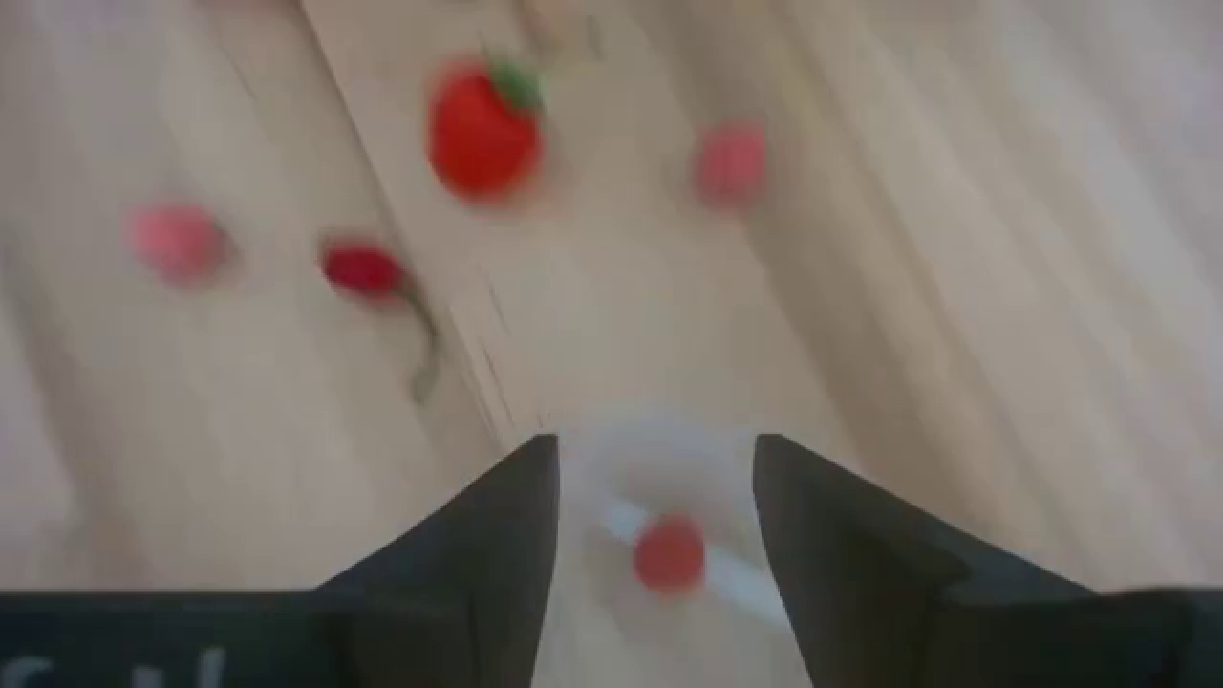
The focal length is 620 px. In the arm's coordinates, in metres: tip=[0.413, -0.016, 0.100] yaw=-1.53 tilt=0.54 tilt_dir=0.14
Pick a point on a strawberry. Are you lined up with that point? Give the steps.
Strawberry: pixel (486, 144)
Where the gripper would land: (656, 458)
Gap right in the image: about -0.055 m
Gap up in the image: about 0.100 m
Image right, in the arm's axes = (cos(yaw), sin(yaw)) = (cos(-1.53), sin(-1.53)) = (0.041, -0.999)
Image up, in the arm's axes = (-sin(yaw), cos(yaw)) = (0.999, 0.041)
Move = gap right * image right + gap up * image up = -0.055 * (0.041, -0.999) + 0.100 * (0.999, 0.041) = (0.098, 0.059) m
Target = tip + move = (0.413, -0.016) + (0.098, 0.059) = (0.511, 0.043) m
Distance to move = sqrt(0.098^2 + 0.059^2) = 0.114 m
Lined up (within 0.02 m)? 0.114 >= 0.02, so no
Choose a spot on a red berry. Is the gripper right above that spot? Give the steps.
Red berry: pixel (669, 555)
Where the gripper would land: (656, 458)
Gap right in the image: about 0.004 m
Gap up in the image: about -0.029 m
Image right, in the arm's axes = (cos(yaw), sin(yaw)) = (cos(-1.53), sin(-1.53)) = (0.041, -0.999)
Image up, in the arm's axes = (-sin(yaw), cos(yaw)) = (0.999, 0.041)
Move = gap right * image right + gap up * image up = 0.004 * (0.041, -0.999) + (-0.029) * (0.999, 0.041) = (-0.029, -0.005) m
Target = tip + move = (0.413, -0.016) + (-0.029, -0.005) = (0.384, -0.021) m
Distance to move = sqrt((-0.029)^2 + (-0.005)^2) = 0.029 m
Lined up (within 0.02 m)? 0.029 >= 0.02, so no
